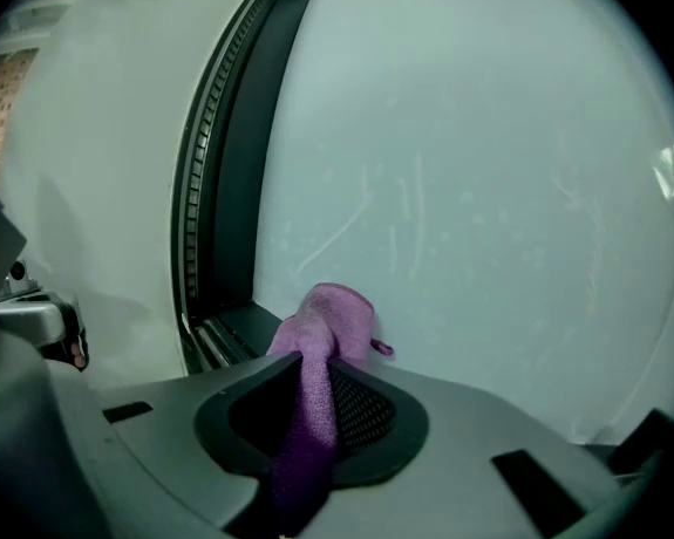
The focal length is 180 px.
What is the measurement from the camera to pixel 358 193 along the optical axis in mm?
128

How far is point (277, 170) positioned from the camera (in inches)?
6.93

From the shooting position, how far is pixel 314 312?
12.3 centimetres

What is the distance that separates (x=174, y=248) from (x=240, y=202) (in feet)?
0.427

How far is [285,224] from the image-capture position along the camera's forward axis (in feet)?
0.576

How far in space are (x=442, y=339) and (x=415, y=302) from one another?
3.1 cm

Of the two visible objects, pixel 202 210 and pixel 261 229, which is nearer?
pixel 202 210

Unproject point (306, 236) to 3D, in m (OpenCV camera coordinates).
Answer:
(-0.028, -0.031, 0.161)

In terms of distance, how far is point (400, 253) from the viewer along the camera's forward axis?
0.117 metres

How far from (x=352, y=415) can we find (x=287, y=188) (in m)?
0.195

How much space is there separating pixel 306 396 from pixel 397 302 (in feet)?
0.283

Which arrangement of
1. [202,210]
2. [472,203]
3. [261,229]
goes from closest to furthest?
1. [472,203]
2. [202,210]
3. [261,229]

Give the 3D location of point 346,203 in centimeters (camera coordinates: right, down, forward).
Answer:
(0.8, -5.2, 13.5)

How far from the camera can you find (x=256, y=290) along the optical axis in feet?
0.715

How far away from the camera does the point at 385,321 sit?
12.8cm

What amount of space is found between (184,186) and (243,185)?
0.067m

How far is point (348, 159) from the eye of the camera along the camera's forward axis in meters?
0.129

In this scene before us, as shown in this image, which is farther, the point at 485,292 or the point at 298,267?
the point at 298,267

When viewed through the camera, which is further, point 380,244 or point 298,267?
point 298,267

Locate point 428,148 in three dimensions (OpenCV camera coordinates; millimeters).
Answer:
(61, -79, 97)

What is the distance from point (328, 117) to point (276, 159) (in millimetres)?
77

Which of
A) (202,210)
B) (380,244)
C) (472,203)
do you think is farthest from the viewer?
(202,210)

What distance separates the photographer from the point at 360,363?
10.0 cm
